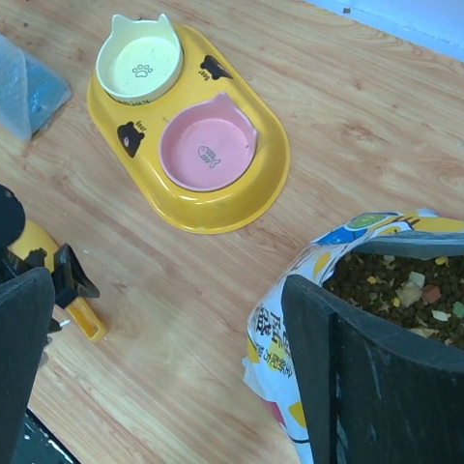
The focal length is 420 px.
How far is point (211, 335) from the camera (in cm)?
52.2
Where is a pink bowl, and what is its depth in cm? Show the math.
Pixel: (211, 134)
Endpoints: (166, 174), (247, 120)
Size in pixels = √((247 - 166)² + (174 - 120)²) = 97 px
Real size ≈ 12.8 cm
Depth = focal length · real size / size in pixels = 420 · 12.8 / 97 = 55.4 cm
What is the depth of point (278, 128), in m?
0.565
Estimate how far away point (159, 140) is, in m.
0.560
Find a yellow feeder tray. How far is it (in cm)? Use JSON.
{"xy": [216, 212], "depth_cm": 53.7}
